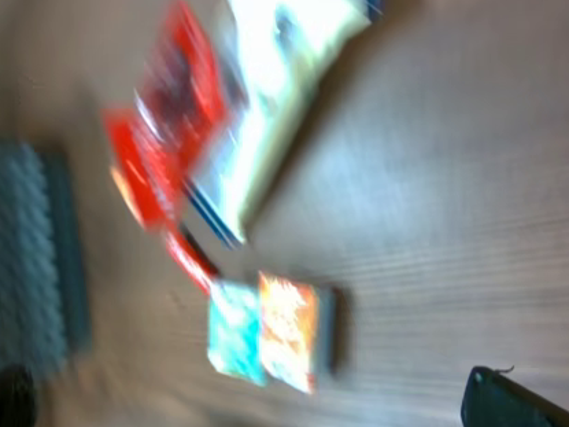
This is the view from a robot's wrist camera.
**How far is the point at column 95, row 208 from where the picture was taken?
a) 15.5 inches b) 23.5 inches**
b

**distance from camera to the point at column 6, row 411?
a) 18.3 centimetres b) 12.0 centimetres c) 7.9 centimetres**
c

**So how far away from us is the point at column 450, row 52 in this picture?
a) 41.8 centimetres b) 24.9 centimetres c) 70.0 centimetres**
b

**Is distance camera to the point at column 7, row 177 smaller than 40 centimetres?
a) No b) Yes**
a

